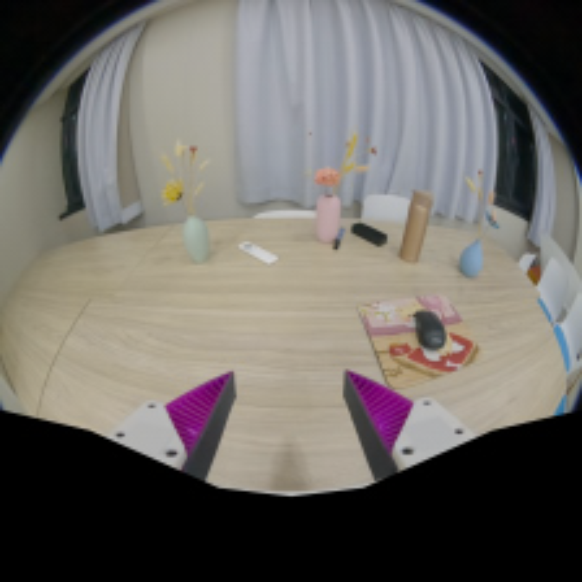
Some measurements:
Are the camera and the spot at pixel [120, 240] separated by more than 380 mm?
yep

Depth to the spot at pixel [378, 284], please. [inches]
21.0 in

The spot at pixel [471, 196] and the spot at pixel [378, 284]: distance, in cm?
123.3 cm

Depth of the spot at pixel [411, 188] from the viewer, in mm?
1101 mm

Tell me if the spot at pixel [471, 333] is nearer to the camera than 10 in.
nope

